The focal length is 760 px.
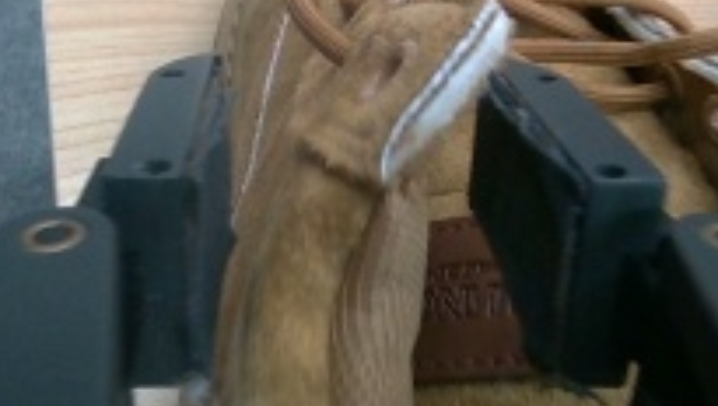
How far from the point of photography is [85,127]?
0.219 metres

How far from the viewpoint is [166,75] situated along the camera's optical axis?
4.11 inches

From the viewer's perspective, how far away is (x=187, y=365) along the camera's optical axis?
0.085 m

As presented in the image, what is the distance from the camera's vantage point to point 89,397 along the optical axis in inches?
2.23

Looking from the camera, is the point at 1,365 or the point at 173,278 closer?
the point at 1,365

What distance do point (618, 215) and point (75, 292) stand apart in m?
0.055

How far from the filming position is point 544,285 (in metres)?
0.091

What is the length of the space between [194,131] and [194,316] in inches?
0.84

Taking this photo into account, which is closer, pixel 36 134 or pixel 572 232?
pixel 572 232

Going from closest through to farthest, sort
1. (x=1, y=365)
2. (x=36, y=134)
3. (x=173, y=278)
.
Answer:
1. (x=1, y=365)
2. (x=173, y=278)
3. (x=36, y=134)

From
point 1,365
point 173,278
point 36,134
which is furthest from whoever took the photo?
point 36,134

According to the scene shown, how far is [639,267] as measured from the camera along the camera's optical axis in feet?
0.272

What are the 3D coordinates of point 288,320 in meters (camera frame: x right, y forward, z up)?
(-0.008, 0.091, -0.014)

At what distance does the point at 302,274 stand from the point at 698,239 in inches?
1.69

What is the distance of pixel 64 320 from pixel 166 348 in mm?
23

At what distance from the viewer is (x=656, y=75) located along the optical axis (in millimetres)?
162

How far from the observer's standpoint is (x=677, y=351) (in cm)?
7.7

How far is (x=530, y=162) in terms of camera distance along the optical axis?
93mm

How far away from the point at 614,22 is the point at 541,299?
0.325ft

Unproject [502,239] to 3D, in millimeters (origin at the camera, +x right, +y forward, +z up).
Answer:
(19, 103, -5)

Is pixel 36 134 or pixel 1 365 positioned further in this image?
pixel 36 134

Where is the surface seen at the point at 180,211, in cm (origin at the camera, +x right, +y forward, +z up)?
(-1.9, 8.0, -0.1)

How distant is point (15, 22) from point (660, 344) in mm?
959
